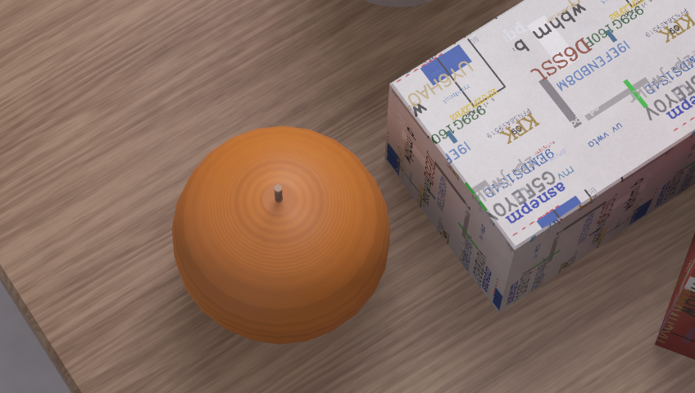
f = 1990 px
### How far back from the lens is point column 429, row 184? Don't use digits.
twenty-seven inches

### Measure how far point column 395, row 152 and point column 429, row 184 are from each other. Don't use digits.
one inch

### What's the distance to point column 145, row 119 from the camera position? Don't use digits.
twenty-nine inches

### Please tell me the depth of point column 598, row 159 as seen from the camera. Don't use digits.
twenty-six inches

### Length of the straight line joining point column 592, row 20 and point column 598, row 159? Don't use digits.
two inches

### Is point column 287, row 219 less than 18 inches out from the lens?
nope

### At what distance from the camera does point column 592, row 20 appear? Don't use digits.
twenty-six inches

